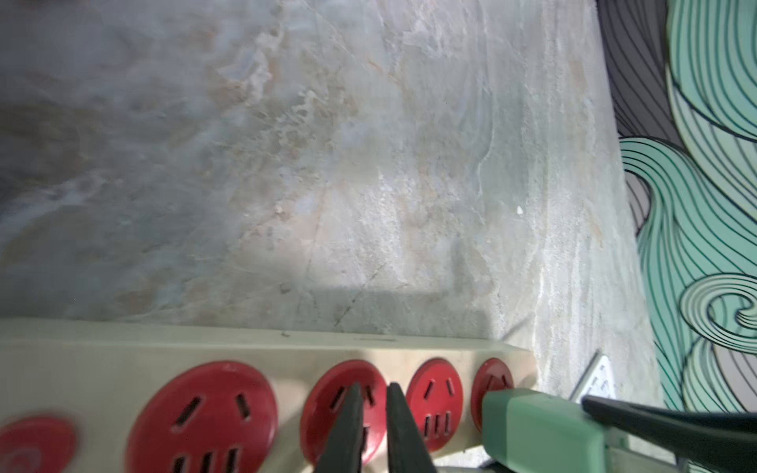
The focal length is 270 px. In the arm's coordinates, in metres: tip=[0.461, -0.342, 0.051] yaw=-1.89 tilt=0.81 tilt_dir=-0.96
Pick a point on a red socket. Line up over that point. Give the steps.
Red socket: pixel (317, 413)
Spot straight below the gripper: (362, 384)
Offset right in the picture ≈ -0.018 m
Offset up in the picture ≈ -0.006 m
Picture right, in the arm's axes = (cos(yaw), sin(yaw)) = (cos(-1.89), sin(-1.89)) = (-0.314, -0.949)
Picture up, in the arm's axes = (-sin(yaw), cos(yaw)) = (0.949, -0.314)
Move = offset right × picture right + offset up × picture up = -0.018 × (-0.314, -0.949) + (-0.006) × (0.949, -0.314) = (0.000, 0.019) m
Target = tip + move = (0.461, -0.342) + (0.000, 0.019) = (0.461, -0.323) m
Distance to move = √(0.000² + 0.019²) = 0.019 m
Lined up before moving (within 0.02 m)? 0.019 < 0.02, so yes
